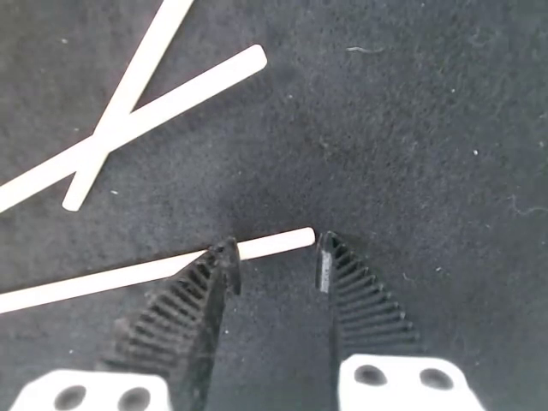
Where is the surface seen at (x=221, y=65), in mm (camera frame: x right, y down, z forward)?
(-15, -44, 126)

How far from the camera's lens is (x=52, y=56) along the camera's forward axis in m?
0.123

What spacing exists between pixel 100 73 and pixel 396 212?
113 millimetres

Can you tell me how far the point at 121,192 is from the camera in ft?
0.461

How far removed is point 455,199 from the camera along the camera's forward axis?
144 millimetres

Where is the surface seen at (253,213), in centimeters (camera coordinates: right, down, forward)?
(-0.6, 0.5, 14.5)

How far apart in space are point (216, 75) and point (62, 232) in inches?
3.21

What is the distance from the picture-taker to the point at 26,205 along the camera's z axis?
141 millimetres

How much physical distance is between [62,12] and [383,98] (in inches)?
4.12

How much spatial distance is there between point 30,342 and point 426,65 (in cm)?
18.4

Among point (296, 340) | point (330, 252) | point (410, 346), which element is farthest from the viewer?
point (296, 340)

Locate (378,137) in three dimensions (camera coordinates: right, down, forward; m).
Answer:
(0.038, -0.022, 0.136)

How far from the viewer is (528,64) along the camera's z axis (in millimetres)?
129

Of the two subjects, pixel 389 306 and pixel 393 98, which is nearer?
pixel 389 306

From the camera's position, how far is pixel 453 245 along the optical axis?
0.150 metres

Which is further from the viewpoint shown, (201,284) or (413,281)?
(413,281)

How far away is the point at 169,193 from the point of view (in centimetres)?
14.1

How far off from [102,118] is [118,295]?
0.069m

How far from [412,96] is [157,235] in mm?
104

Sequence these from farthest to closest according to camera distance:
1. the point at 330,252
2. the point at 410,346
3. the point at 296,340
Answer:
the point at 296,340 > the point at 330,252 > the point at 410,346

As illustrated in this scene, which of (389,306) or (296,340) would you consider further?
(296,340)

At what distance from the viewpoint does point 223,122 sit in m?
0.133

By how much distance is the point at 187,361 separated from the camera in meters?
0.085
